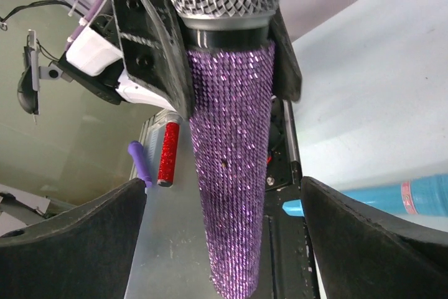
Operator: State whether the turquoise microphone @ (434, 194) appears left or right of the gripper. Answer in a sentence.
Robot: The lateral correction needed for the turquoise microphone @ (434, 194) is to the right.
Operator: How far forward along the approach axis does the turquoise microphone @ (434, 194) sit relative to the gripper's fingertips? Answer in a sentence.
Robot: In the pointing direction, the distance still to close between the jaws and the turquoise microphone @ (434, 194) is 5.6cm.
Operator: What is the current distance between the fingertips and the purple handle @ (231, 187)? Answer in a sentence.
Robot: The gap from the gripper tips to the purple handle @ (231, 187) is around 1.3cm.
